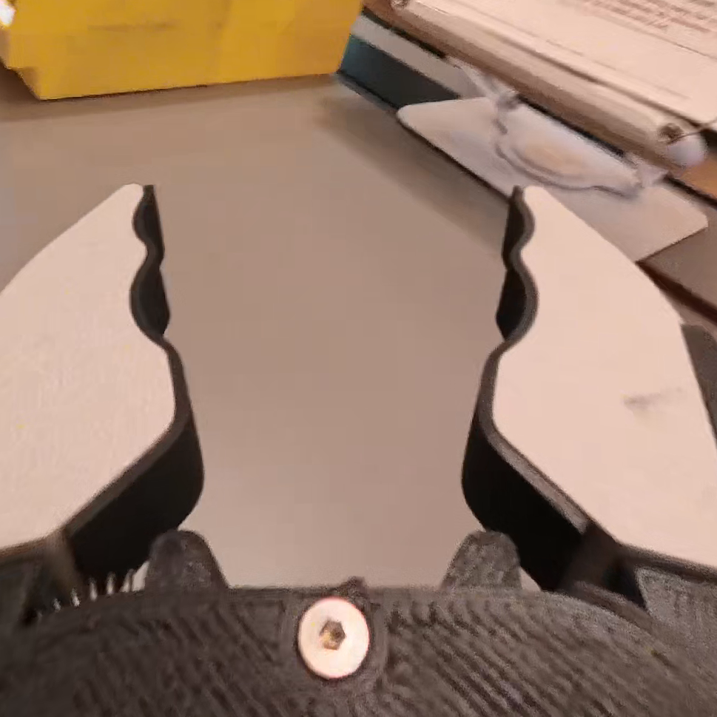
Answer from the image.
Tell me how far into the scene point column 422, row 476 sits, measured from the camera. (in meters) 0.246 meters
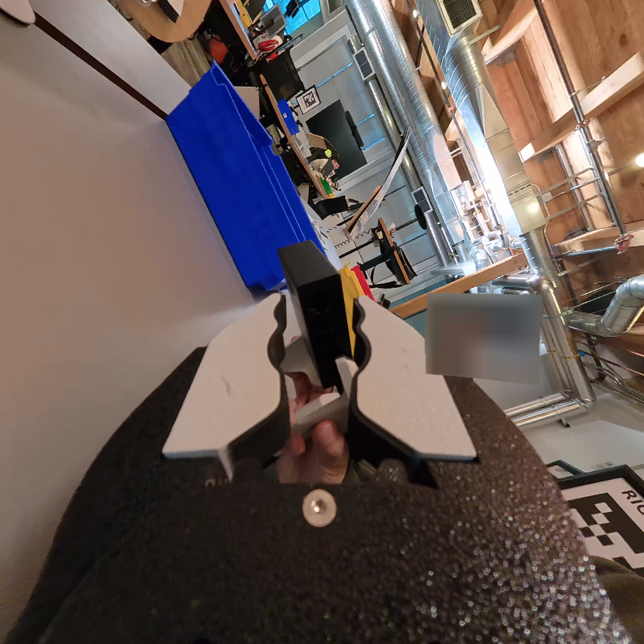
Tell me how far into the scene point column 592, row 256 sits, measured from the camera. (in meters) 3.317 meters
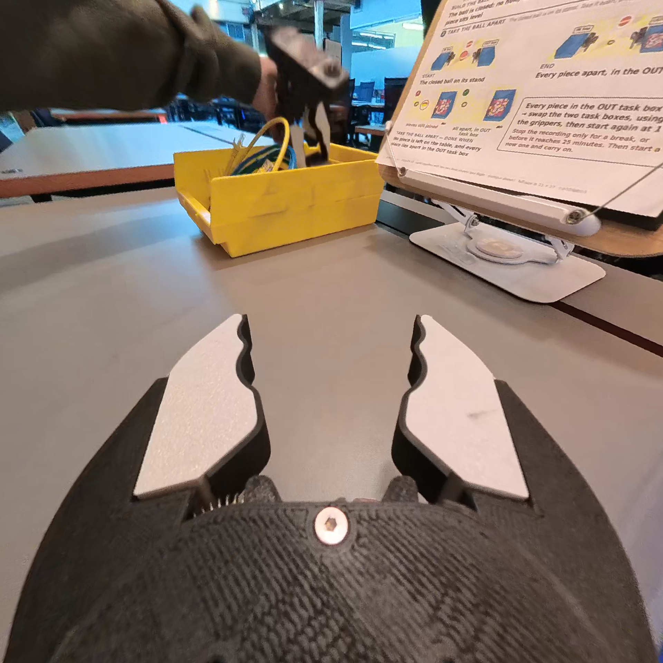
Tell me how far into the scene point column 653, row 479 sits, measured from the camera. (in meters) 0.172 meters
